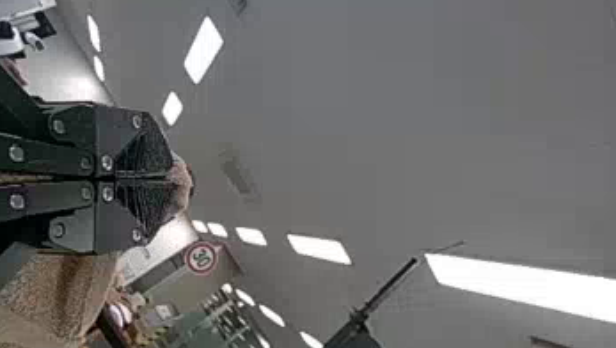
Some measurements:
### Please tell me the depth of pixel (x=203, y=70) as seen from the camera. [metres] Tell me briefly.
I'd say 4.36 m.

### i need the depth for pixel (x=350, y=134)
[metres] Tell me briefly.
2.85 m, roughly.

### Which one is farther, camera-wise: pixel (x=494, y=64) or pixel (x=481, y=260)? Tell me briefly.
Pixel (x=481, y=260).

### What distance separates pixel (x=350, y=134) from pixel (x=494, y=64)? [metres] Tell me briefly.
Estimated: 1.27 m.

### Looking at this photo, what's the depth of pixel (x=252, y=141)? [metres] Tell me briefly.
4.41 m or so.

